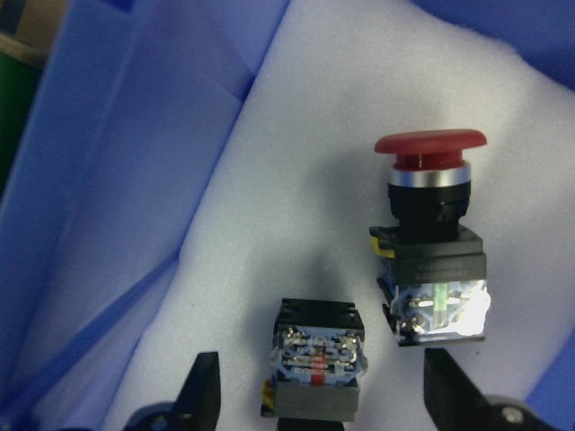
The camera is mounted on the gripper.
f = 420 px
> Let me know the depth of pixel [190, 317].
Roughly 18.8 cm.
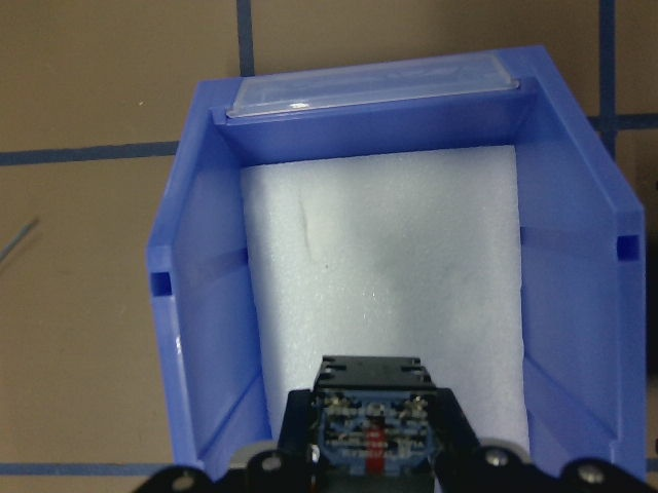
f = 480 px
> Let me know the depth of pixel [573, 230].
Roughly 22.1 cm.
